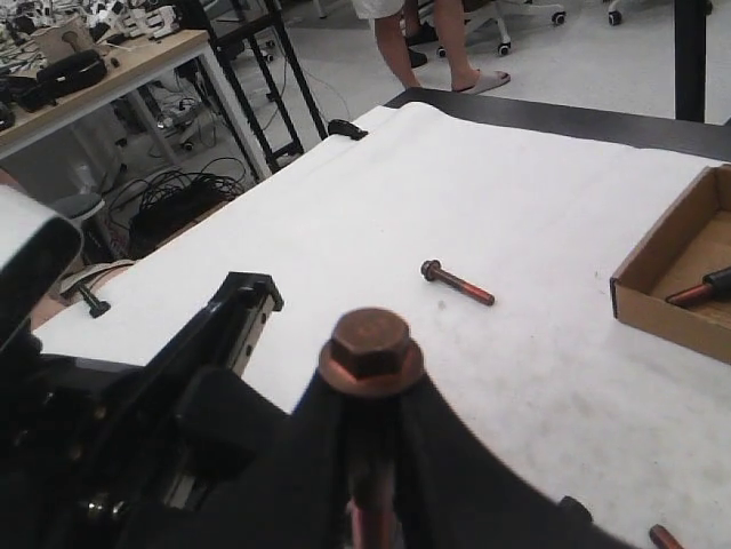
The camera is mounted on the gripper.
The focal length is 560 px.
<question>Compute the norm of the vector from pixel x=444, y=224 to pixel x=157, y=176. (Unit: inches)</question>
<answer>Approx. 104.9in.</answer>
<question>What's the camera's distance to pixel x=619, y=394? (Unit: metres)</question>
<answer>Approx. 0.366m.</answer>
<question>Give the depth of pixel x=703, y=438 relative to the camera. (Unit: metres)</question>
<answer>Approx. 0.327m.</answer>
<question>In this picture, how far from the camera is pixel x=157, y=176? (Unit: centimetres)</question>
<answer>Approx. 293.7cm.</answer>
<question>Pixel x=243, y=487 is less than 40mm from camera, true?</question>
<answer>Nope.</answer>
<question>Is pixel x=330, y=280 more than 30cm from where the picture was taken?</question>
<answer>Yep.</answer>
